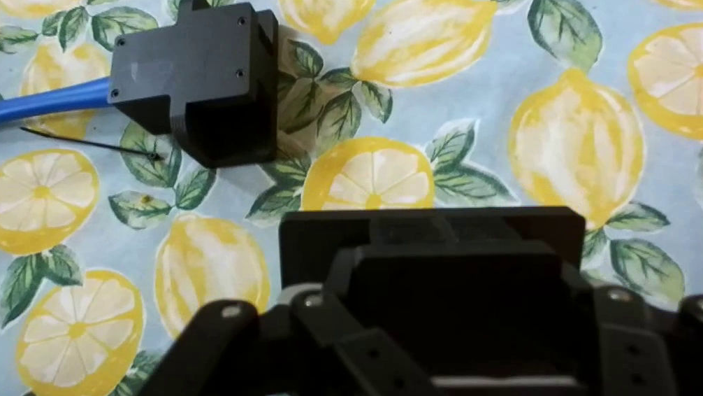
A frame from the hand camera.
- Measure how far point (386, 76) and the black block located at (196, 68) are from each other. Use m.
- Around 0.112 metres
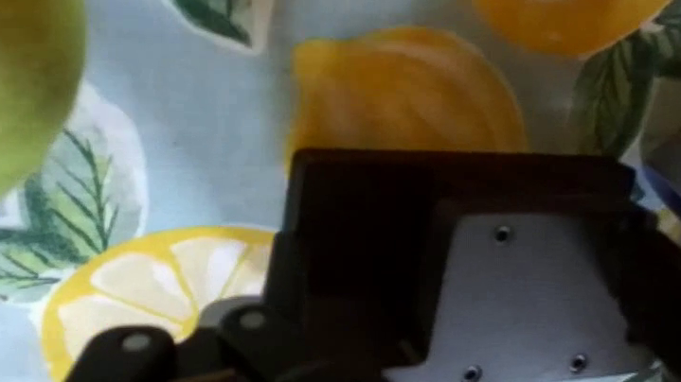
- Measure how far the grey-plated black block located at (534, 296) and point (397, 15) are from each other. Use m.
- Around 0.072 metres
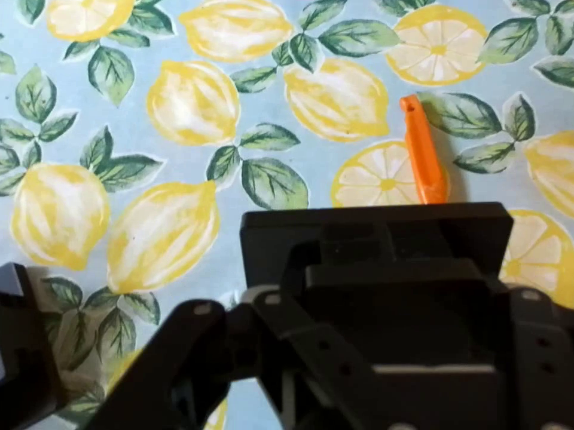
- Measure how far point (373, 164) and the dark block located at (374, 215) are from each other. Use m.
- Around 0.152 metres
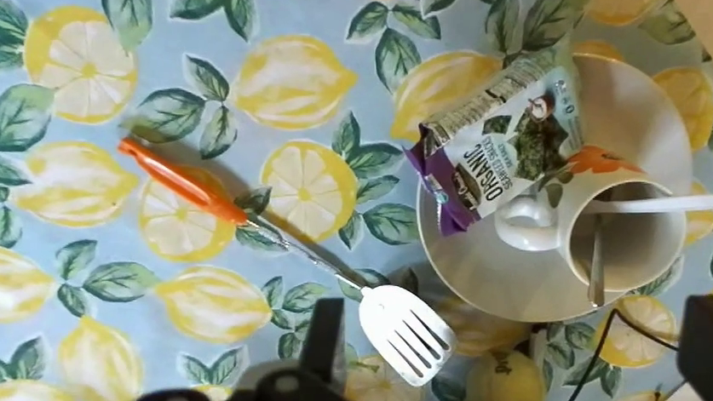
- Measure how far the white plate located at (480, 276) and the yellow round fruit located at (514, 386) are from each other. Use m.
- Around 0.098 metres
